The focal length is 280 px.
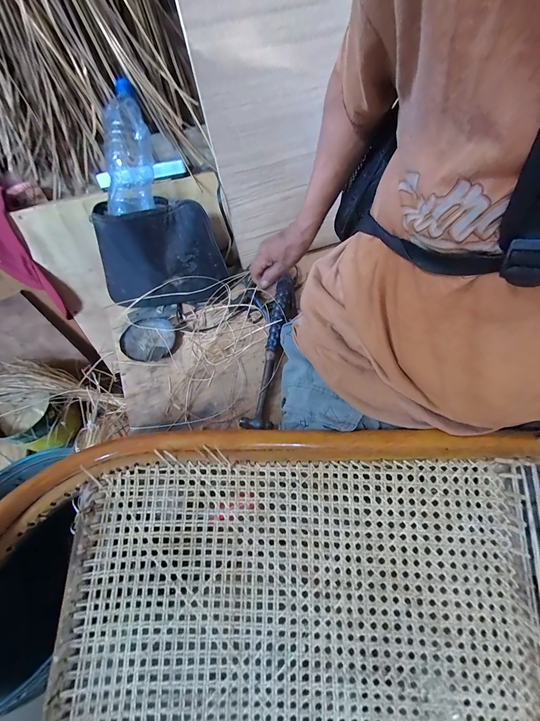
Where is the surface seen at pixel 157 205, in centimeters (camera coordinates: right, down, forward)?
(-22.3, -30.8, 54.9)

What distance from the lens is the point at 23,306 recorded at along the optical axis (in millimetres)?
692

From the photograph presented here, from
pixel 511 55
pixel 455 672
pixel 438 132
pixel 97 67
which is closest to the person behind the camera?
pixel 511 55

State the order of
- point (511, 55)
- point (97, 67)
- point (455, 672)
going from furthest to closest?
point (97, 67)
point (455, 672)
point (511, 55)

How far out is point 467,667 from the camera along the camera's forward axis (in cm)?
29.9

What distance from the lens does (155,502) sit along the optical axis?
13.61 inches

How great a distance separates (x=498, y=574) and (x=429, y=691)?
0.471 ft

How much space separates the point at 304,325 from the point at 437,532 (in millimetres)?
314

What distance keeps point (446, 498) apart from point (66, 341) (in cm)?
94.3

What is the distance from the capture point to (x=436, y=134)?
0.585 feet

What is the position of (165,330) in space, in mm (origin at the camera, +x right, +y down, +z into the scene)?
(-205, -59, 540)

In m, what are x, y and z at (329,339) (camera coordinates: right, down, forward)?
(0.078, -0.027, 0.363)

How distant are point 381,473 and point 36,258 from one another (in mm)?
718

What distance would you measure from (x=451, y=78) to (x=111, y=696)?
59.6 cm

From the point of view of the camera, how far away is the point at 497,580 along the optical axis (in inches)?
12.32

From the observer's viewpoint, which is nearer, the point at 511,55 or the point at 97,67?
the point at 511,55

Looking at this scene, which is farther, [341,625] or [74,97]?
[74,97]

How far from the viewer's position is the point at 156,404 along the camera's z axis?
1.601ft

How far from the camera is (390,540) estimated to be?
1.076 feet

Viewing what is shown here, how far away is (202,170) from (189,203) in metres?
0.139

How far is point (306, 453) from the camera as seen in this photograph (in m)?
0.356

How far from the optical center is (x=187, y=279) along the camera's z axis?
1.761 ft

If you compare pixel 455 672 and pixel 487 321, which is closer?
pixel 487 321
